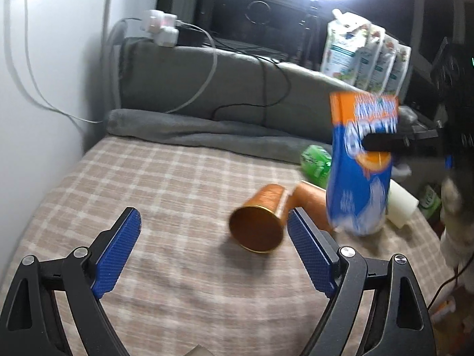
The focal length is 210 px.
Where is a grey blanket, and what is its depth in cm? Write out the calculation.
Location: (237, 137)
Opposite edges: (217, 148), (221, 121)
Apparent size = sqrt((221 - 217)^2 + (148 - 121)^2) = 27 px
Real size ≈ 5.8 cm
Distance from the camera = focal length * real size / apparent size = 210 * 5.8 / 27 = 45.1 cm
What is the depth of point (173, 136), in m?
0.423
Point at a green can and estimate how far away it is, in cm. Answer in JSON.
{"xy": [316, 162], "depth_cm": 38.0}
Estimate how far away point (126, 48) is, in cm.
38.1
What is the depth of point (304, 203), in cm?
28.1
